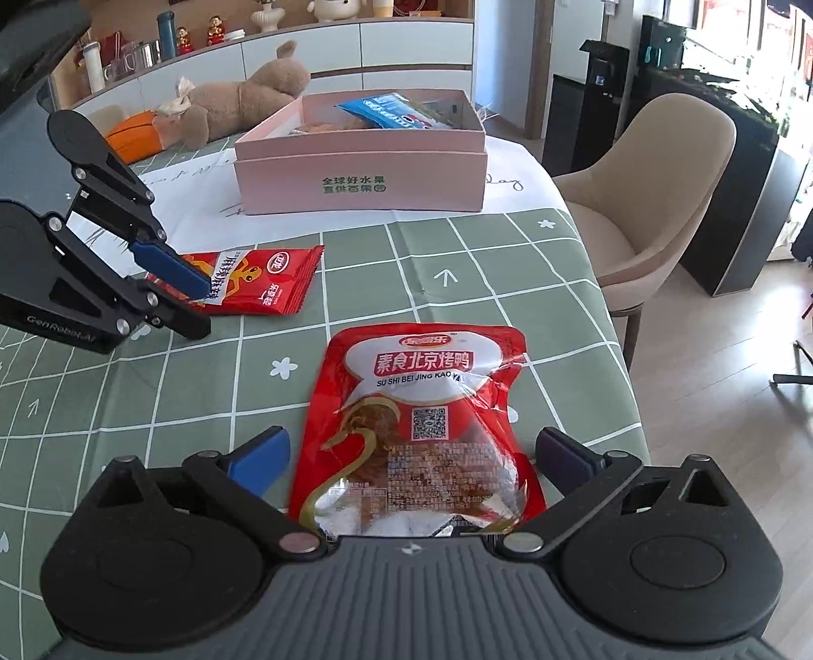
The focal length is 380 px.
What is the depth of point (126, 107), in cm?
91.8
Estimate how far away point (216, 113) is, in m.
0.450
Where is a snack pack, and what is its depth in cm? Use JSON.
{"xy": [410, 448], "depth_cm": 12.2}
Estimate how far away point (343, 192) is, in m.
0.285
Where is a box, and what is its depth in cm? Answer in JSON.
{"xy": [371, 168], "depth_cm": 27.0}
